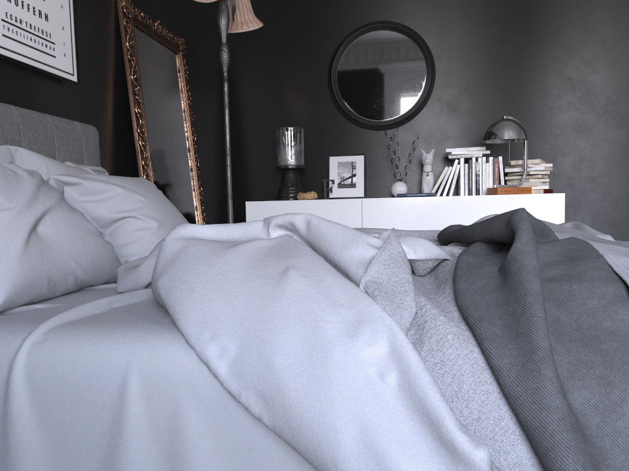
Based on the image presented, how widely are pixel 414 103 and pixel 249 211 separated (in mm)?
1706

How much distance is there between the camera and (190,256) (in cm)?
129

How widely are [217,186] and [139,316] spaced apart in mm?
3844

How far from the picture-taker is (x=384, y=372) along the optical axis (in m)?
0.95

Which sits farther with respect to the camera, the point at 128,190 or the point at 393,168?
the point at 393,168

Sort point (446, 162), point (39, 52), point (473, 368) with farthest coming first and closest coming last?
1. point (446, 162)
2. point (39, 52)
3. point (473, 368)

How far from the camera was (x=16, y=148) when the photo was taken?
2168 mm

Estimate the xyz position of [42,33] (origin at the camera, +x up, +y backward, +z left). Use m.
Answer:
(1.04, -2.65, 1.32)

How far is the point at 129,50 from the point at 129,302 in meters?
2.52

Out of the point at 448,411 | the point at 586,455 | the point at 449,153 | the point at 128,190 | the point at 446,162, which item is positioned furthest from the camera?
the point at 446,162

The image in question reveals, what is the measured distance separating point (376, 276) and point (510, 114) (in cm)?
393

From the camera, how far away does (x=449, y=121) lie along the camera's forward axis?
4.67 m

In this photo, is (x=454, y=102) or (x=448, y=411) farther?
(x=454, y=102)

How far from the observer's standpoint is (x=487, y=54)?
458cm

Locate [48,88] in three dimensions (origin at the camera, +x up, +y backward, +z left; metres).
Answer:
(0.81, -2.77, 1.35)

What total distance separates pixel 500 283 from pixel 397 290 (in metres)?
0.20

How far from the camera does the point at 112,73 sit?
3.39 m

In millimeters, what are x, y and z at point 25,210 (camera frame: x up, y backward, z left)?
(101, -1506, 799)

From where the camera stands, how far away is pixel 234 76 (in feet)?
16.2

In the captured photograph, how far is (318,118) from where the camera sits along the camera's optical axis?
4845 mm

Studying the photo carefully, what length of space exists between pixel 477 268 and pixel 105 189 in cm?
156

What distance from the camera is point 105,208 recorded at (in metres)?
2.12

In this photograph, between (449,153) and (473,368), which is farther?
(449,153)
